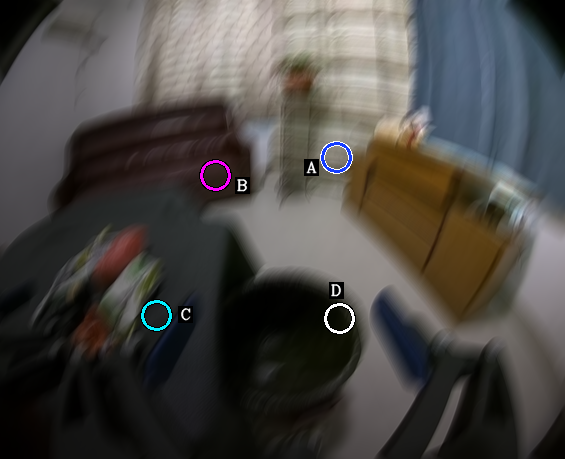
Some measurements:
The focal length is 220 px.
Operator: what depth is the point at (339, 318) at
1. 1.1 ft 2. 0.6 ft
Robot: 1.
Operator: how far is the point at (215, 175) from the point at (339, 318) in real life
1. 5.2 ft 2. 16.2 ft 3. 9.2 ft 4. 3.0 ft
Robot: 1.
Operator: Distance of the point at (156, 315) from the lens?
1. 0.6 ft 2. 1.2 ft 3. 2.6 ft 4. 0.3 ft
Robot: 1.
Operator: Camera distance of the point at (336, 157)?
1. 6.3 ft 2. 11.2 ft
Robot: 1.
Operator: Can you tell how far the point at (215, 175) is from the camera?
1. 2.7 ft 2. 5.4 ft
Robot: 2.
